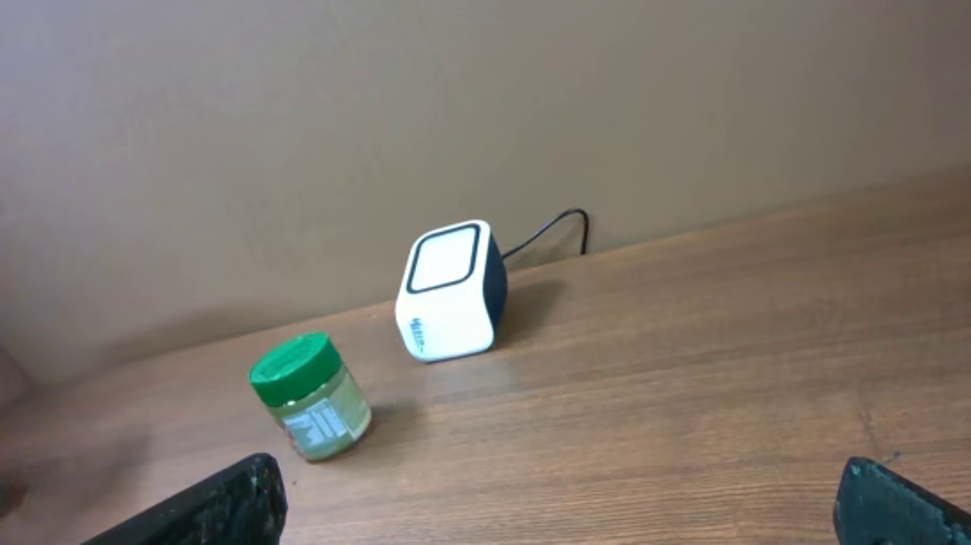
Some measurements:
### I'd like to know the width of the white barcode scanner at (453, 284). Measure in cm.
10.7 cm.

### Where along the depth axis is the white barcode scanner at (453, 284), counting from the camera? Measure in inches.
20.5 in.

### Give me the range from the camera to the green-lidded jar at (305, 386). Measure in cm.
42.8 cm.

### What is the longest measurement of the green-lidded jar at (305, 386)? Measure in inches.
3.8 in.

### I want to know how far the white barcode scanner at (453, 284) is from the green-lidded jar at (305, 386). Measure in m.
0.152 m.

